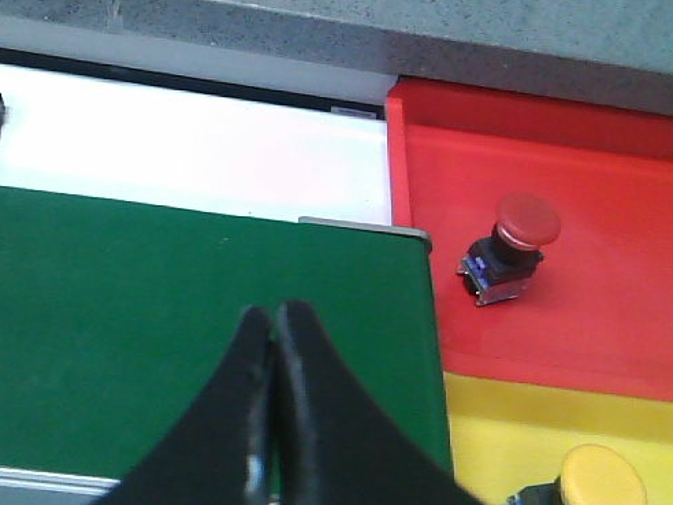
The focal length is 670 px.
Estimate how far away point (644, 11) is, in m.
0.538
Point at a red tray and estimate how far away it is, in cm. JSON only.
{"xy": [612, 318], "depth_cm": 45.0}
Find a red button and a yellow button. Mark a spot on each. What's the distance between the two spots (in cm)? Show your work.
Red button: pixel (527, 223), depth ≈ 39.7 cm
Yellow button: pixel (599, 486), depth ≈ 30.1 cm
Gap in the image plane ≈ 10.9 cm
Depth gap = 39.7 − 30.1 = 9.6 cm
Straight-line distance = √(gap in the image plane² + depth gap²) = √(10.9² + 9.6²) = 14.5 cm
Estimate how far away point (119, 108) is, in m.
0.531
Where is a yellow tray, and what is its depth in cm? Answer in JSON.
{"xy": [512, 429], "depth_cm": 39.0}
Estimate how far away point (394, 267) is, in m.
0.373
